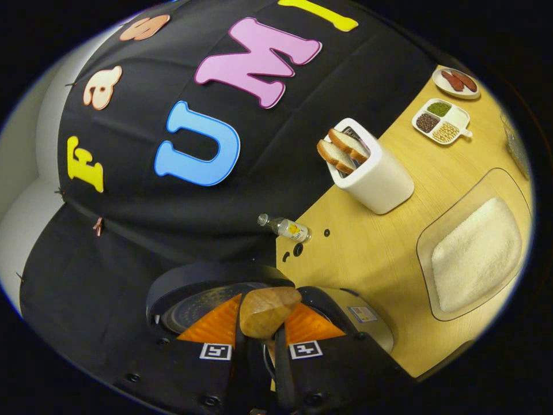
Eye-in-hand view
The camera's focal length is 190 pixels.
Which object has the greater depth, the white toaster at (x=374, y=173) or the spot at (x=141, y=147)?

spot at (x=141, y=147)

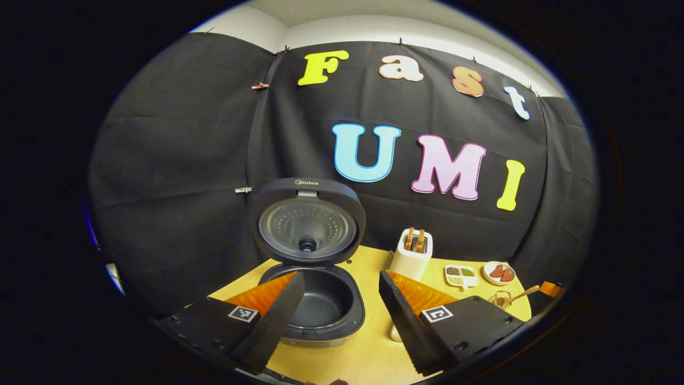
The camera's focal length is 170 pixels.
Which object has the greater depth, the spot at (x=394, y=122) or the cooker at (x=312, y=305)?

spot at (x=394, y=122)

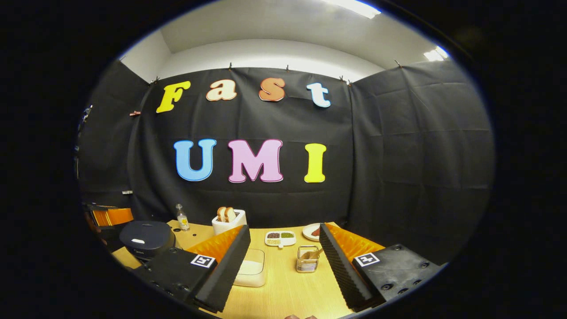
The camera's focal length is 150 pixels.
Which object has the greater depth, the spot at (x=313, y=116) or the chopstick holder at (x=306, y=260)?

spot at (x=313, y=116)

